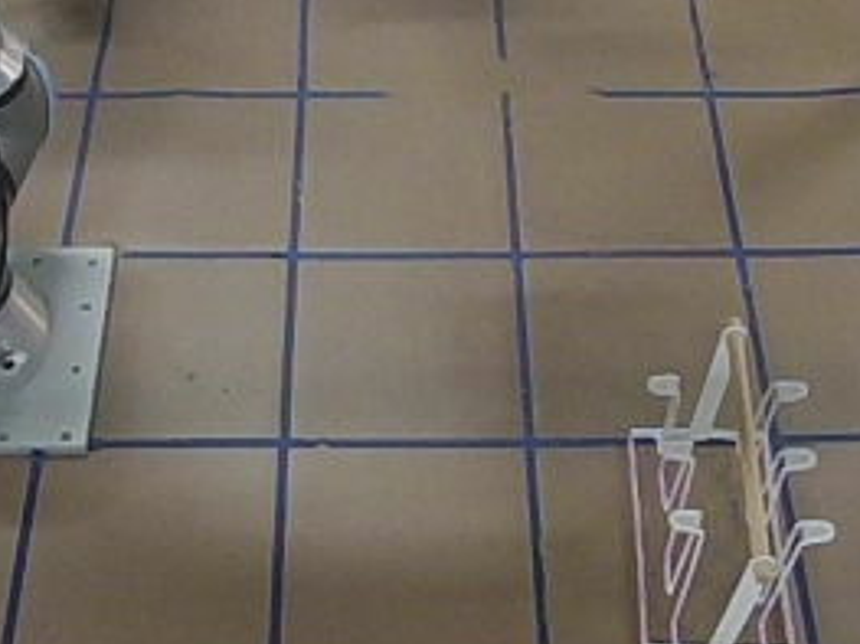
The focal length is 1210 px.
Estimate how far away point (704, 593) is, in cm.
109.5
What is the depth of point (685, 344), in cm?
123.7
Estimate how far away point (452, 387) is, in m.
1.218
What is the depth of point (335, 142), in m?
1.388
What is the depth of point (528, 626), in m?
1.086
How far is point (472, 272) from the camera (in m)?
1.291
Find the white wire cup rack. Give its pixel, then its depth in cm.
(714, 557), 111.7 cm
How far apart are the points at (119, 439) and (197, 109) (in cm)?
45.2
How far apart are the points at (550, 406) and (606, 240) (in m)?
0.230
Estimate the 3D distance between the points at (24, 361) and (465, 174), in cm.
52.7
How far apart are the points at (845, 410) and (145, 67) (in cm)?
89.8
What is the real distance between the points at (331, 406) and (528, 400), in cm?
19.6
